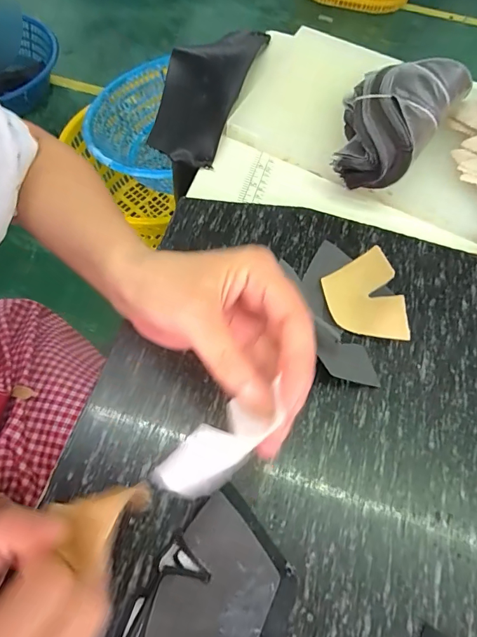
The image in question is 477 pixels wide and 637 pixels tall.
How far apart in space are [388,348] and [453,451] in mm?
81

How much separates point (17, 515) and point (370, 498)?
8.20 inches

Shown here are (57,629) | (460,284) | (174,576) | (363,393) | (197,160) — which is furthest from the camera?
(197,160)

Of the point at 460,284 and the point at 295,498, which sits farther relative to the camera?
the point at 460,284

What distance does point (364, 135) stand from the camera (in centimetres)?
36.3

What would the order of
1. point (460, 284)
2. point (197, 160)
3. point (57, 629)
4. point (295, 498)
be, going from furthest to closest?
point (197, 160), point (460, 284), point (295, 498), point (57, 629)

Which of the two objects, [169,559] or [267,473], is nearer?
[169,559]

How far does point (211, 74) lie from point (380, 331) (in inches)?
12.28

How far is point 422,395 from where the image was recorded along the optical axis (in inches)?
12.11

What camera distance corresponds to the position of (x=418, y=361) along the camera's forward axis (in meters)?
0.318

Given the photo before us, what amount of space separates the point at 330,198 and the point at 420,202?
86 millimetres

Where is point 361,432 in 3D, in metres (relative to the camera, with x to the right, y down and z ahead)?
(0.086, 0.079, 0.294)

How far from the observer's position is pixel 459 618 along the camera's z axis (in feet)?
0.839

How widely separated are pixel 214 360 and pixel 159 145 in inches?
11.18

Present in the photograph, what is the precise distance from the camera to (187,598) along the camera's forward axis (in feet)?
0.786

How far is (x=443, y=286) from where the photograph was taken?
13.68 inches

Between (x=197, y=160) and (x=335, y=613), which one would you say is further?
(x=197, y=160)

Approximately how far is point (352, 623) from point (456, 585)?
0.227 feet

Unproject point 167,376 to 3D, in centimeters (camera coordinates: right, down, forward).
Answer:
(-5.2, 4.1, 30.0)

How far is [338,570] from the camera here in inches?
10.24

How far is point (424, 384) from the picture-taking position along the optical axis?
312 millimetres

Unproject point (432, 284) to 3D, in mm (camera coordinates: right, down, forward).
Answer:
(164, -30, 347)

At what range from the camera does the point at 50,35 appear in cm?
144.3
